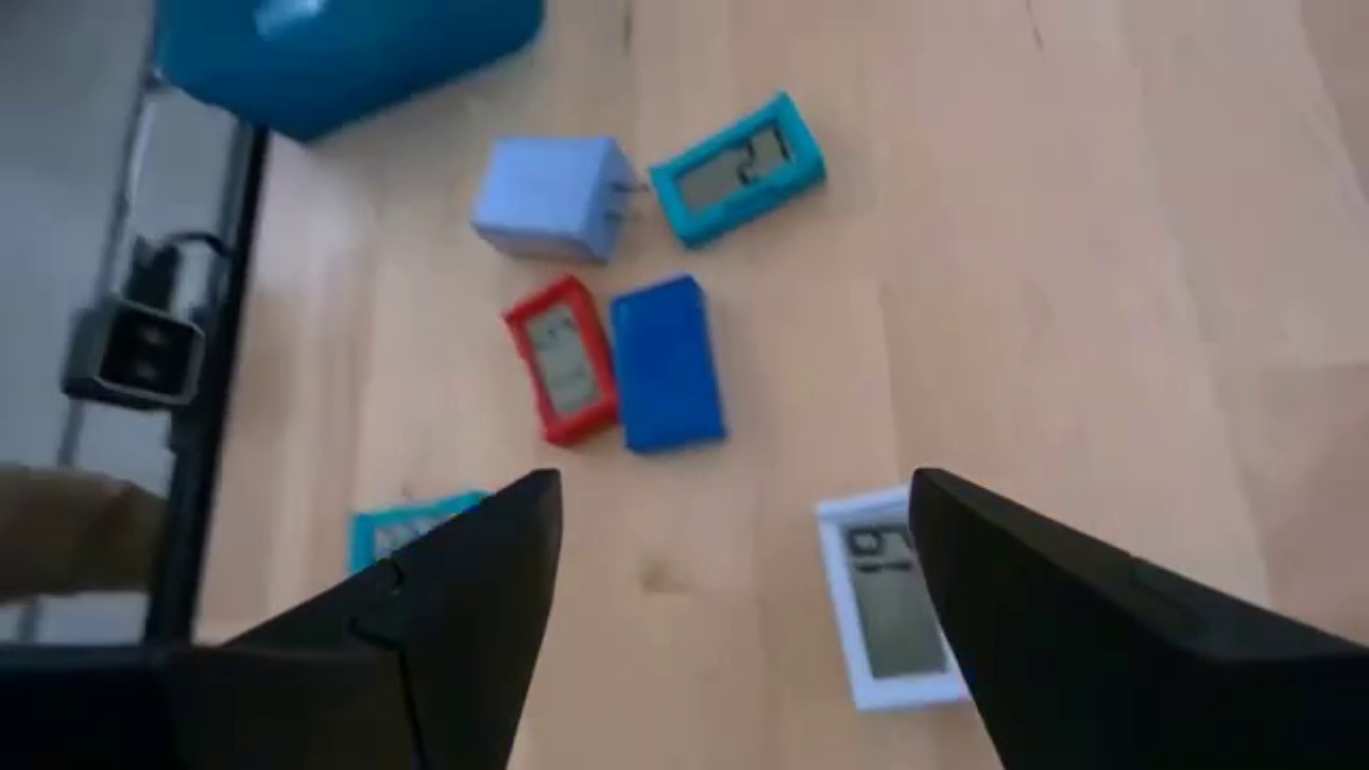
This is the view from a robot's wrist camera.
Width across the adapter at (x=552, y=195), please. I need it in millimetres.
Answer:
64
